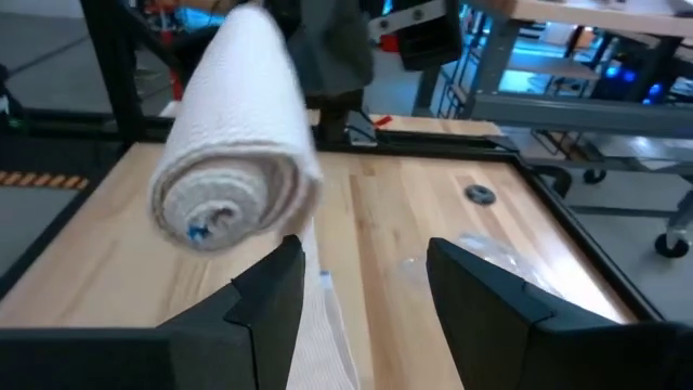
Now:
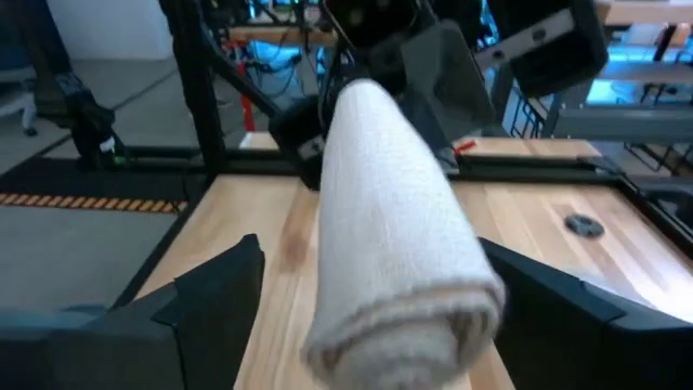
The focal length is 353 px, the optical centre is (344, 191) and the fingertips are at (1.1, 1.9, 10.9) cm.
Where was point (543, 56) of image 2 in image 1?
[422, 36]
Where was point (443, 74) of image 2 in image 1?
[333, 25]
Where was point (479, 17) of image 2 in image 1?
out of view
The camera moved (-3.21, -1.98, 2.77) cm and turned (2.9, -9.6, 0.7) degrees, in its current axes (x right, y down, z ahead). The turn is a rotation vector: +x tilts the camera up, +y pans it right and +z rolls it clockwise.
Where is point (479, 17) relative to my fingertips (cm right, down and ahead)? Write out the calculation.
In image 1: out of view, so can't triangulate
Depth ≈ 18.8 cm
Right of the camera = (x − centre x) × depth ÷ focal length = (479 − 344) × 18.8 ÷ 353 = 7.2 cm
Down from the camera = (y − centre y) × depth ÷ focal length = (17 − 191) × 18.8 ÷ 353 = -9.3 cm
From the fingertips = (right, down, depth) − fingertips = (7.2, -9.3, 18.8) − (1.1, 1.9, 10.9) = (6.1, -11.2, 7.9) cm
Between the fingers? no
